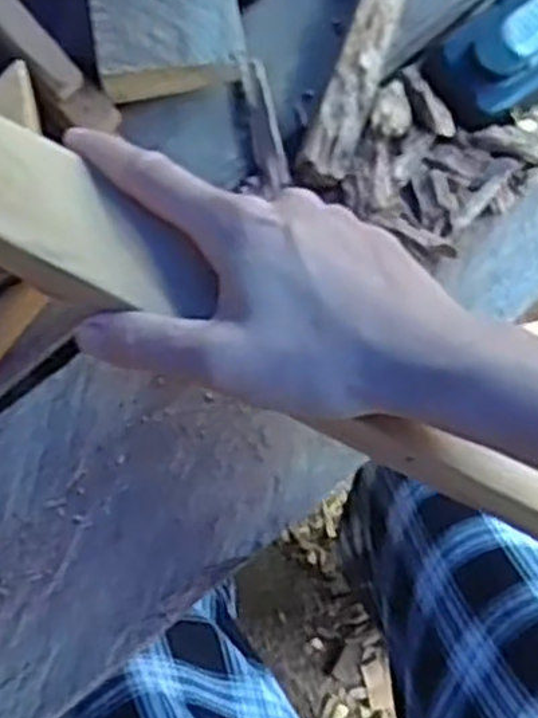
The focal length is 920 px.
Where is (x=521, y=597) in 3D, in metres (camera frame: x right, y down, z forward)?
(0.131, 0.125, 0.484)

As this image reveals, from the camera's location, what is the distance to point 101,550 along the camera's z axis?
1.269 ft

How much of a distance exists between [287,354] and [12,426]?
0.155 m

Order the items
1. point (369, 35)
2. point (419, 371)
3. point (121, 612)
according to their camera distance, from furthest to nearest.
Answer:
point (369, 35) → point (121, 612) → point (419, 371)

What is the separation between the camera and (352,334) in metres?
0.295

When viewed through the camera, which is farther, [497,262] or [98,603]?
[497,262]

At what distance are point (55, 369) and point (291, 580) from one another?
2.290 ft

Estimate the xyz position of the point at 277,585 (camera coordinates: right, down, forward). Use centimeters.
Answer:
(0.9, 25.9, 104.4)

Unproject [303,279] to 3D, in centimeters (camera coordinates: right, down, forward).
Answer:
(1.1, -2.6, 30.3)

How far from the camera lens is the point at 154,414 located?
403mm

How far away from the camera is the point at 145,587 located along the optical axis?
38.5 cm

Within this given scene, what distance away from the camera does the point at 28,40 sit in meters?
0.402

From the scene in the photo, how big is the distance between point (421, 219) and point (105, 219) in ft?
0.520

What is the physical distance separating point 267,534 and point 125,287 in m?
0.131

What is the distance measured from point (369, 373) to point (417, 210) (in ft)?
0.508

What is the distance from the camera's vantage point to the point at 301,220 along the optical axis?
318 millimetres

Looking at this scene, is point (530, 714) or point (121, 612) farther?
point (530, 714)

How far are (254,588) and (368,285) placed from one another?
0.798 metres

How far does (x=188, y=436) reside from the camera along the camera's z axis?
0.401m

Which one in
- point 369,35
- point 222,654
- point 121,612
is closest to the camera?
point 121,612

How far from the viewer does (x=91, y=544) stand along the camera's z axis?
0.387m

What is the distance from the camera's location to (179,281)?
0.332 m
